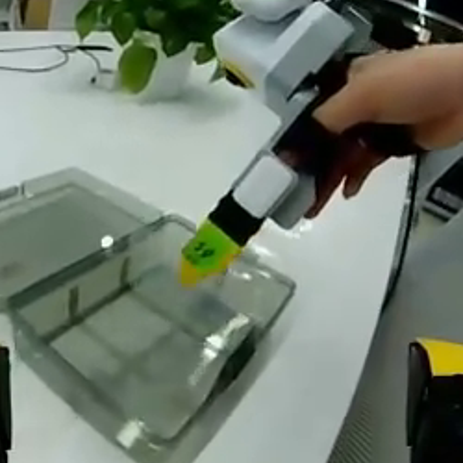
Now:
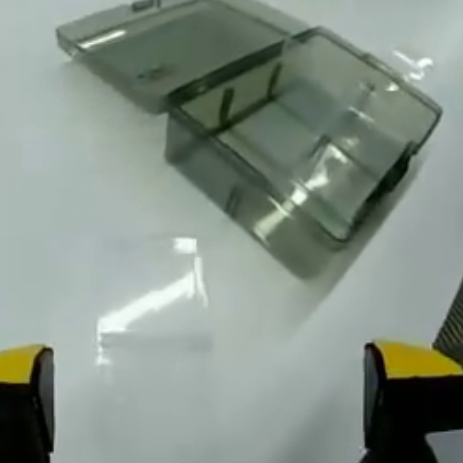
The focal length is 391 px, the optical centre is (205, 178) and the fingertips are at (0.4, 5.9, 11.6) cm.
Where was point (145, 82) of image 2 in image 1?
out of view
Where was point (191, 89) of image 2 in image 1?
[34, 291]
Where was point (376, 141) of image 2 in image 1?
[228, 324]
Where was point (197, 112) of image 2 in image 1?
[35, 315]
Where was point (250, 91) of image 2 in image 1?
[100, 285]
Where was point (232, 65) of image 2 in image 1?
[76, 265]
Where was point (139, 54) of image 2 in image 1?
out of view
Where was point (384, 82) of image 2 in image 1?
[233, 265]
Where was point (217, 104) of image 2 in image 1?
[64, 301]
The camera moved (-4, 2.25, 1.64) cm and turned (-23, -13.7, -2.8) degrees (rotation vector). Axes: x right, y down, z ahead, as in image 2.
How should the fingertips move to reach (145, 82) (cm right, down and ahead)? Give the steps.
Match in image 1: out of view, so can't triangulate
Depth by eye ≈ 22.9 cm
Right of the camera ≈ -3.6 cm
Down from the camera ≈ -5.8 cm
From the fingertips = (right, down, depth) - fingertips = (-3.6, -5.8, 22.9) - (0.4, 5.9, 11.6) = (-4.0, -11.7, 11.3) cm
Would the fingertips close on that exact spot? no
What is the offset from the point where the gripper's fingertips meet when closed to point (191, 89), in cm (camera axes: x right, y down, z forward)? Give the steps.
Match in image 1: (34, 291)
Lens distortion: too large to triangulate
Depth by eye ≈ 21.3 cm
Right of the camera = (x - centre x) * depth / focal length = (191 - 205) * 21.3 / 391 = -0.8 cm
Down from the camera = (y - centre y) * depth / focal length = (89 - 178) * 21.3 / 391 = -4.8 cm
From the fingertips = (right, down, depth) - fingertips = (-0.8, -4.8, 21.3) - (0.4, 5.9, 11.6) = (-1.2, -10.7, 9.7) cm
Would the fingertips close on that exact spot? no
